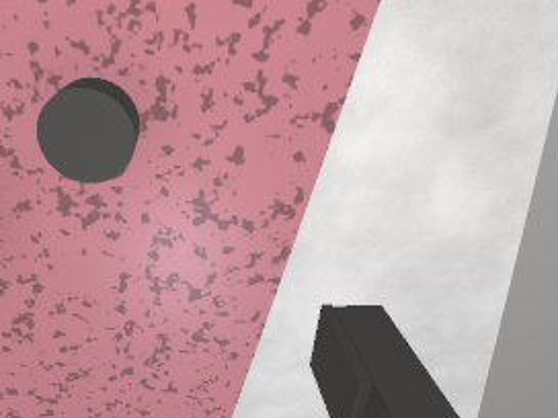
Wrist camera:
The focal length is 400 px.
Could you estimate how far the surface at (550,306) is from the camera? Use inches. Tell me briefly. Answer: Estimated at 51.4 in.
quick check: the surface at (534,332) or the cylinder seen at (89,130) closer to cam? Tell me briefly. Answer: It's the cylinder seen at (89,130).
Is it the surface at (534,228) or the surface at (122,166) that's closer to the camera? Tell me briefly. Answer: Looks like the surface at (122,166).
Determine whether the surface at (370,3) is located at a distance greater than 4.9 in from the camera. (Y/N) Answer: Y.
